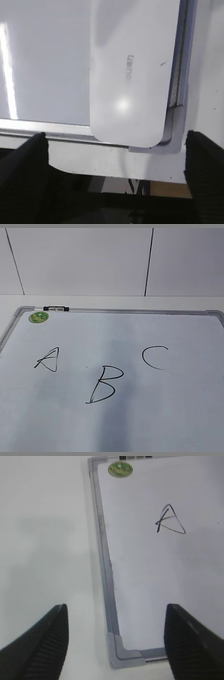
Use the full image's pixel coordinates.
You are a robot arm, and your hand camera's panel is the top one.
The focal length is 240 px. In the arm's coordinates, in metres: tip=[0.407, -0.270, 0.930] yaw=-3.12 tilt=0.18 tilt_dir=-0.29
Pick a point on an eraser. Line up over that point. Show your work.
Eraser: at (132, 61)
Going straight down, the gripper lands at: (128, 98)
Error right in the image ≈ 0.002 m
Error up in the image ≈ 0.029 m
Image right, in the arm's axes = (cos(yaw), sin(yaw)) = (cos(-3.12), sin(-3.12)) = (-1.000, -0.022)
Image up, in the arm's axes = (-sin(yaw), cos(yaw)) = (0.022, -1.000)
Move = error right · image right + error up · image up = 0.002 · (-1.000, -0.022) + 0.029 · (0.022, -1.000) = (-0.001, -0.029) m
Target = tip + move = (0.407, -0.270) + (-0.001, -0.029) = (0.406, -0.299) m
Length of the move = √((-0.001)² + (-0.029)²) = 0.029 m
Already lined up (within 0.02 m)? 0.029 ≥ 0.02, so no
